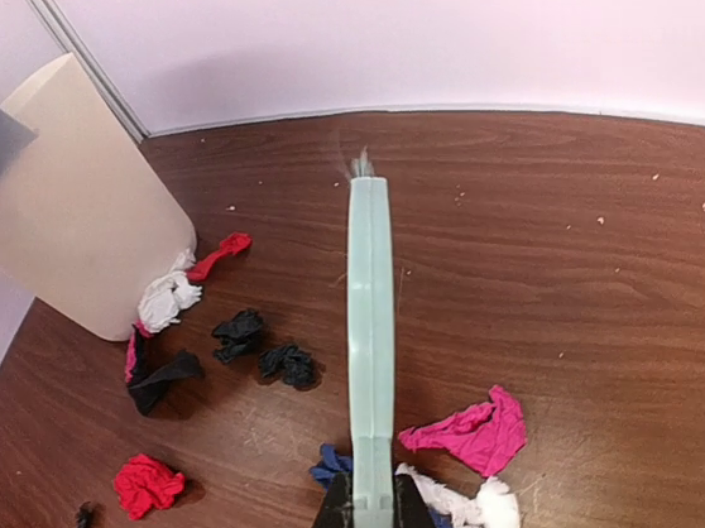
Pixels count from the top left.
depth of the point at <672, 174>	34 centimeters
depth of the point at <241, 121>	65 centimeters
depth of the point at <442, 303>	35 centimeters
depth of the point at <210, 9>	50 centimeters
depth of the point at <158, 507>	31 centimeters
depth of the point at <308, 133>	56 centimeters
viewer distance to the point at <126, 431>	37 centimeters
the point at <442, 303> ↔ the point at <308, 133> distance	33 centimeters
